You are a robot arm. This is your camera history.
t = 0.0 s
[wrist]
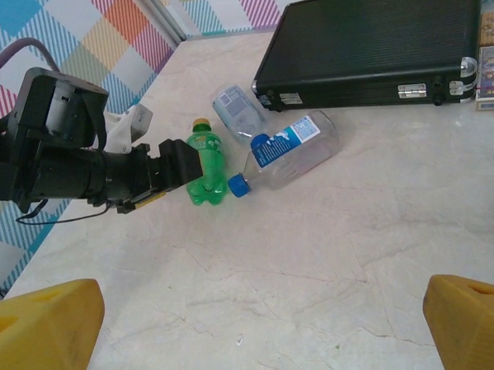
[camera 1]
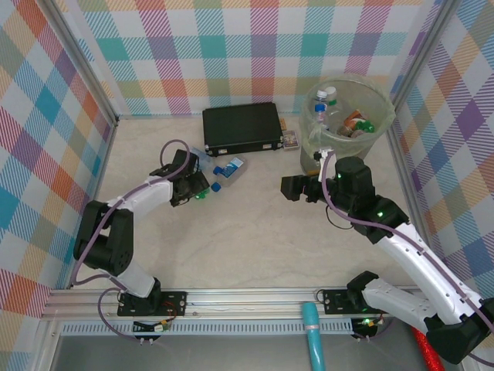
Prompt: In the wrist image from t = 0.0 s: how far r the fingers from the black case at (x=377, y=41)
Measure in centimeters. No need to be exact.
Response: 43 centimetres

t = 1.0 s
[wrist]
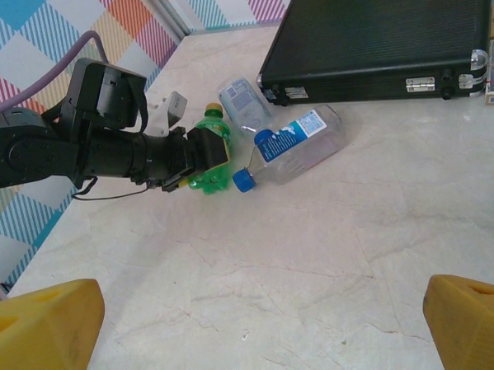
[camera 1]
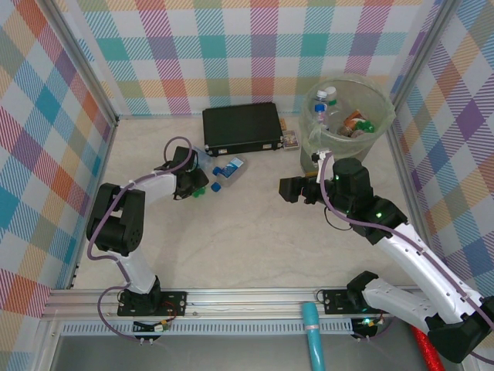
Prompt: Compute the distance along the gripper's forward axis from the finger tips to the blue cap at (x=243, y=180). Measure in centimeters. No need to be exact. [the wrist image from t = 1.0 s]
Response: 32 centimetres

